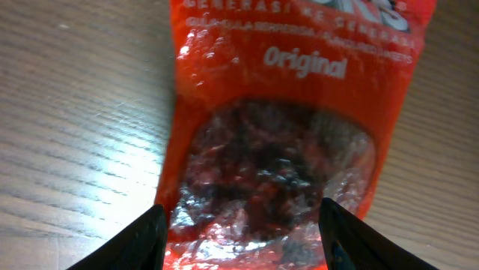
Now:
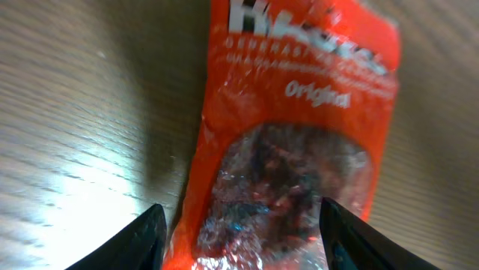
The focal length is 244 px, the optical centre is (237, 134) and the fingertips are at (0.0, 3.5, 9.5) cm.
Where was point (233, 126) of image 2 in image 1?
[202, 104]
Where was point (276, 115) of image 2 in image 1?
[254, 90]
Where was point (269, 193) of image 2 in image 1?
[250, 177]
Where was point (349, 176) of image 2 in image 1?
[344, 162]
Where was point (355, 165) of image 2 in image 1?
[352, 149]
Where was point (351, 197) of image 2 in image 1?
[346, 185]
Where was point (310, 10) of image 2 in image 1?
out of view
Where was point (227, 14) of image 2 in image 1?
out of view
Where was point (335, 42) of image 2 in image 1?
out of view
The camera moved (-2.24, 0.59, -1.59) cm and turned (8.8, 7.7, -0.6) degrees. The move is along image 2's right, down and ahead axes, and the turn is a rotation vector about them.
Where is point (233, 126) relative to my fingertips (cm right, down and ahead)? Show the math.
Match in image 1: (202, 104)
Lens distortion: small
With the camera's turn undone = (202, 104) rotated by (-8.8, -7.7, 0.6) degrees = (168, 141)
Disparity in x = 168 - 233 = -65 px
Pixels from centre = 168 - 237 = -69 px
Depth = (focal length · move right - pixels from centre · move ahead) / disparity = (244 · (-2.24) - (-69) · (-1.59)) / (-65) = (-546.56 - 109.71) / (-65) = -656.27 / (-65) = 10.1 cm
Right of the camera = (x - centre x) · depth / focal length = (233 - 237) · 10.1 / 244 = -0.2 cm
Down from the camera = (y - centre y) · depth / focal length = (126 - 134) · 10.1 / 244 = -0.3 cm
From the fingertips = (right, down, depth) - fingertips = (-0.2, -0.3, 10.1) - (0.0, 3.5, 9.5) = (-0.2, -3.8, 0.6) cm
Is that point where the fingertips would close? no
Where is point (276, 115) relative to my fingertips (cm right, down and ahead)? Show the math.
Match in image 1: (254, 90)
Lens distortion: small
With the camera's turn undone = (254, 90) rotated by (-8.8, -7.7, 0.6) degrees = (221, 128)
Disparity in x = 221 - 276 = -55 px
Pixels from centre = 221 - 237 = -16 px
Depth = (focal length · move right - pixels from centre · move ahead) / disparity = (244 · (-2.24) - (-16) · (-1.59)) / (-55) = (-546.56 - 25.44) / (-55) = -572 / (-55) = 10.4 cm
Right of the camera = (x - centre x) · depth / focal length = (276 - 237) · 10.4 / 244 = 1.7 cm
Down from the camera = (y - centre y) · depth / focal length = (115 - 134) · 10.4 / 244 = -0.8 cm
From the fingertips = (right, down, depth) - fingertips = (1.7, -0.8, 10.4) - (0.0, 3.5, 9.5) = (1.7, -4.3, 0.9) cm
Is that point where the fingertips would close? no
